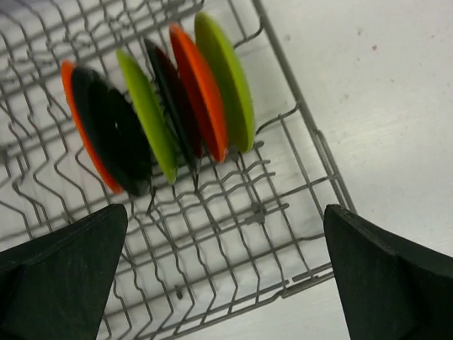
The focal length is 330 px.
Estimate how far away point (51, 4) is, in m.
0.43
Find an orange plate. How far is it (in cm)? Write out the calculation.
Location: (195, 73)
Endpoints: (179, 26), (226, 155)
Size in the image = √((226 − 179)² + (155 − 26)²) = 137 px
Actual size ≈ 12.3 cm
Distance = focal length × actual size / size in the image = 330 × 12.3 / 137 = 29.6 cm
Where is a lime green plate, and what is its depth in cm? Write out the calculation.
Location: (214, 44)
Endpoints: (205, 14), (251, 147)
Size in the image = √((251 − 205)² + (147 − 14)²) = 141 px
Actual size ≈ 12.6 cm
Distance = focal length × actual size / size in the image = 330 × 12.6 / 141 = 29.5 cm
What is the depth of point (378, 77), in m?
0.40
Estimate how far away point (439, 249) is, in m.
0.38
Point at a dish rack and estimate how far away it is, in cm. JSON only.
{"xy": [227, 243], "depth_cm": 40.5}
